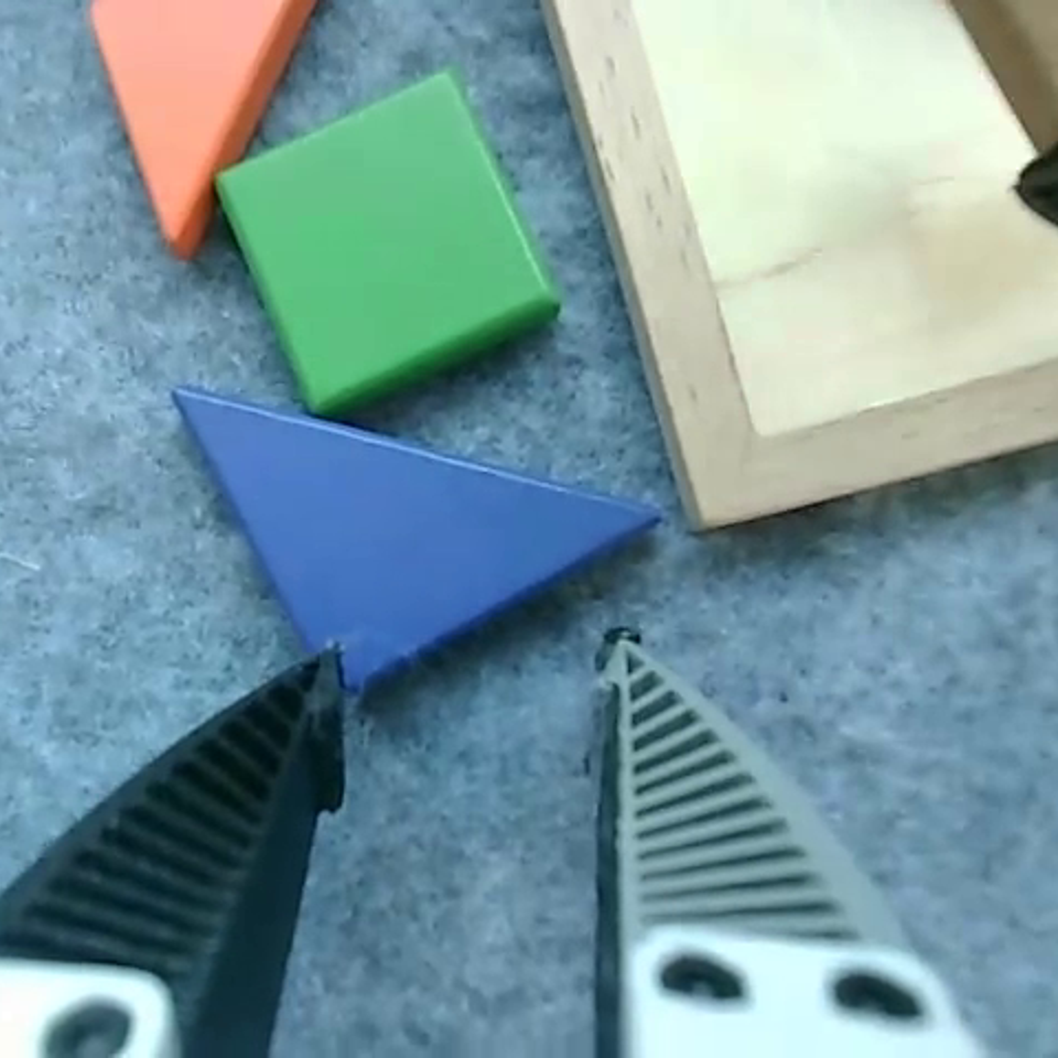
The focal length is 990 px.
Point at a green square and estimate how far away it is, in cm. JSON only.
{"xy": [391, 254], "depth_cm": 12.6}
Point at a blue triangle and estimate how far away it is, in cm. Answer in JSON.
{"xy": [391, 545], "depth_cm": 12.4}
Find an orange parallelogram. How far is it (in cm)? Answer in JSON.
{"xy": [195, 67], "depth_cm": 13.0}
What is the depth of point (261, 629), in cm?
13.3
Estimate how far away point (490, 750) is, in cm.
12.9
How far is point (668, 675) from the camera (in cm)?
11.1
